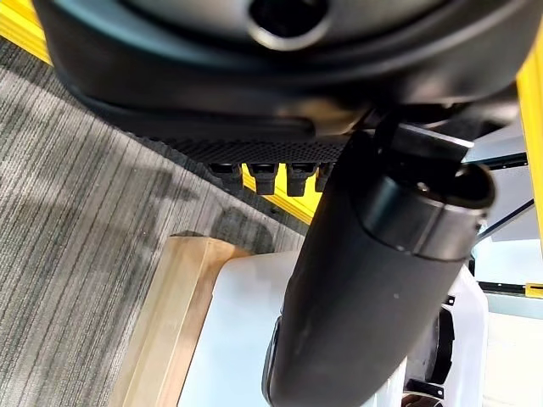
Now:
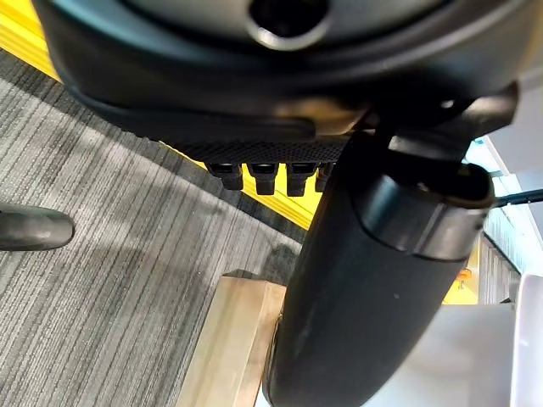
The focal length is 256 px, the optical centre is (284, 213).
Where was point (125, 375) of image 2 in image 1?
[67, 331]
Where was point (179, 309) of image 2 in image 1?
[123, 268]
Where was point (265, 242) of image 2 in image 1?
[217, 204]
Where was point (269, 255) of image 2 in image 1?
[220, 218]
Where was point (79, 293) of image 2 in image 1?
[10, 250]
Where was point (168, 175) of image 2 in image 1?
[105, 128]
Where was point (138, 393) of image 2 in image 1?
[83, 348]
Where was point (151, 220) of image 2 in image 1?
[87, 176]
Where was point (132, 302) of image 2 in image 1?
[70, 260]
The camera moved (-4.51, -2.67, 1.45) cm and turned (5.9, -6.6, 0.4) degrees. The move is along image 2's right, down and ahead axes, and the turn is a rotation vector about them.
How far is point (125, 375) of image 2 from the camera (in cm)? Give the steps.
Same point in image 1: (67, 331)
Lens distortion: small
Without the rotation = (67, 331) rotated by (-5.9, 6.6, -0.4) degrees = (105, 354)
Parallax in y = 354 − 375 = -21 px
Pixels from centre = 354 − 213 = 141 px
Depth = (focal length × move down − pixels from centre × move ahead) ÷ parallax = (256 × (-2.67) − 141 × 1.45) ÷ (-21) = (-683.52 − 204.45) ÷ (-21) = -887.97 ÷ (-21) = 42.3 cm
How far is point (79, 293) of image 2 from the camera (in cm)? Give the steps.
Same point in image 1: (10, 250)
Lens distortion: small
Without the rotation = (10, 250) rotated by (-5.9, 6.6, -0.4) degrees = (63, 274)
Parallax in y = 274 − 293 = -19 px
Pixels from centre = 274 − 213 = 61 px
Depth = (focal length × move down − pixels from centre × move ahead) ÷ parallax = (256 × (-2.67) − 61 × 1.45) ÷ (-19) = (-683.52 − 88.45) ÷ (-19) = -771.97 ÷ (-19) = 40.6 cm
